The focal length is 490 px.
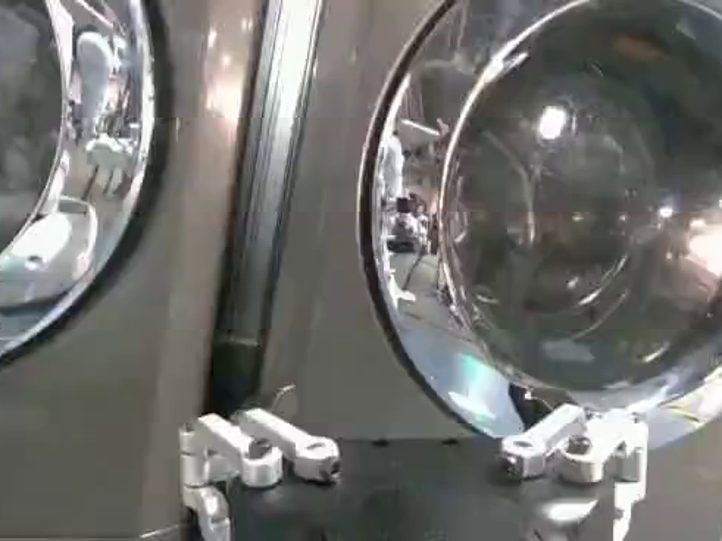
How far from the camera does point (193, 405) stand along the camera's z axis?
52.9 centimetres

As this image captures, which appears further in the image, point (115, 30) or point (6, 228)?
point (6, 228)

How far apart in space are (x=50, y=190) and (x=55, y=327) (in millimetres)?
136

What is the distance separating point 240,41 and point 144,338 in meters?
0.31

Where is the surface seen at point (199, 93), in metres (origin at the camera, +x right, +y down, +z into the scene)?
(-0.148, -0.163, 0.457)

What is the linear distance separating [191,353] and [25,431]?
18.2cm

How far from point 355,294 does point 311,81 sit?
0.727 feet

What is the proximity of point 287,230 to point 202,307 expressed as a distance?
120 millimetres

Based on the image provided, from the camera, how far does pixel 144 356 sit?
1.673 ft

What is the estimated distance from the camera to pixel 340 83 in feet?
1.58

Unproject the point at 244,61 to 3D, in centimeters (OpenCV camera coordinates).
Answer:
(-10.9, -19.7, 46.6)

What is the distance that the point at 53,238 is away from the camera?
44.6cm

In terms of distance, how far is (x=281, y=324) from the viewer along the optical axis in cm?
53.2

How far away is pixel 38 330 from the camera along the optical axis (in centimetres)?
46.8

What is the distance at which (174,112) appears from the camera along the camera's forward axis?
44.9cm

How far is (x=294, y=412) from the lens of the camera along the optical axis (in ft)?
1.80

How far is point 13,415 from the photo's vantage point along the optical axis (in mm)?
500

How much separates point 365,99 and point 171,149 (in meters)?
0.19

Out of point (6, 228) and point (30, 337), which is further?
point (6, 228)

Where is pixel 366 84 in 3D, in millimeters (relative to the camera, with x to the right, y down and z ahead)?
(6, -184, 485)
